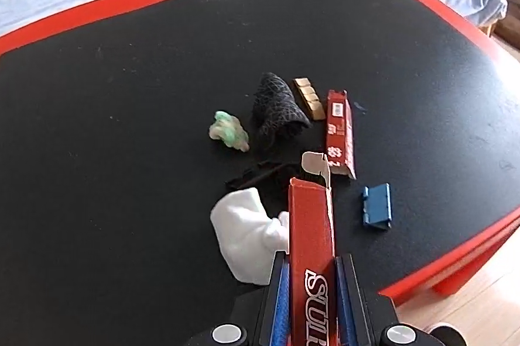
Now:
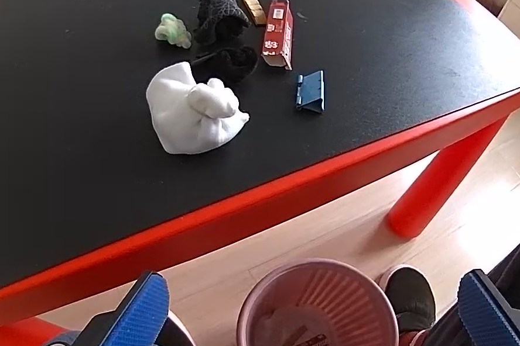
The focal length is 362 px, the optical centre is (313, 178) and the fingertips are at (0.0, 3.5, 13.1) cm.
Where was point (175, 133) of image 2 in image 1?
[247, 267]
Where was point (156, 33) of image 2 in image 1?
[210, 133]
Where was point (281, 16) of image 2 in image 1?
[341, 113]
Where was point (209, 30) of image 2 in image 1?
[269, 135]
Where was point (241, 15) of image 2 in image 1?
[301, 116]
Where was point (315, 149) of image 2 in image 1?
[384, 272]
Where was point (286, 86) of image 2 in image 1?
[350, 196]
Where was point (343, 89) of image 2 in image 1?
[405, 196]
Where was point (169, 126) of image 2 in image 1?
[241, 260]
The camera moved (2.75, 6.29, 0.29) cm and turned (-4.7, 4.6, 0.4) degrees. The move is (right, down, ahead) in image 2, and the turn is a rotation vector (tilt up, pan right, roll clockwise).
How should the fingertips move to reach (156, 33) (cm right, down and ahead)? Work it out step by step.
Match in image 1: (210, 133)
Lens distortion: too large to triangulate
Estimated depth ≈ 26.3 cm
Right of the camera ≈ -13.1 cm
Down from the camera ≈ -12.0 cm
Offset = (right, down, depth) - fingertips = (-13.1, -12.0, 26.3) - (0.0, 3.5, 13.1) = (-13.1, -15.5, 13.2) cm
Would the fingertips close on that exact spot? no
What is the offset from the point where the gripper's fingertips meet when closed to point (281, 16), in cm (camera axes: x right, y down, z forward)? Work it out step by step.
Match in image 1: (341, 113)
Lens distortion: too large to triangulate
Estimated depth ≈ 29.7 cm
Right of the camera ≈ -2.8 cm
Down from the camera ≈ -14.3 cm
Offset = (right, down, depth) - fingertips = (-2.8, -14.3, 29.7) - (0.0, 3.5, 13.1) = (-2.8, -17.8, 16.6) cm
Would the fingertips close on that exact spot? no
